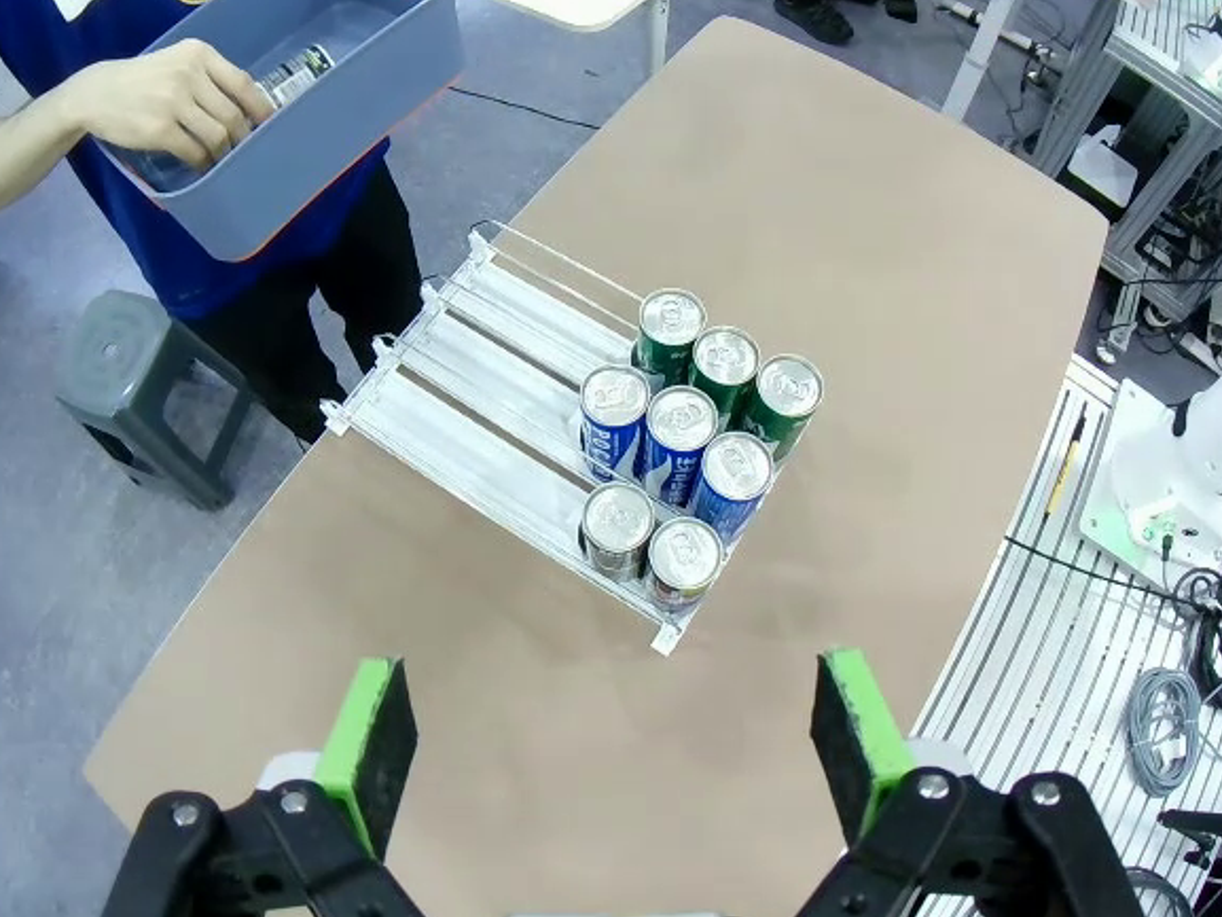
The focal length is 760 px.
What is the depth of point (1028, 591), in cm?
77.7
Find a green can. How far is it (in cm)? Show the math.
Location: (723, 371)
Endpoints: (694, 359), (749, 390)
Size in pixels = sqrt((749 - 694)**2 + (390 - 359)**2) = 63 px
Real size ~ 4.8 cm
Depth = focal length * real size / size in pixels = 760 * 4.8 / 63 = 57.9 cm
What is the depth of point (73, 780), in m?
1.285
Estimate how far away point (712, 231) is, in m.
0.786
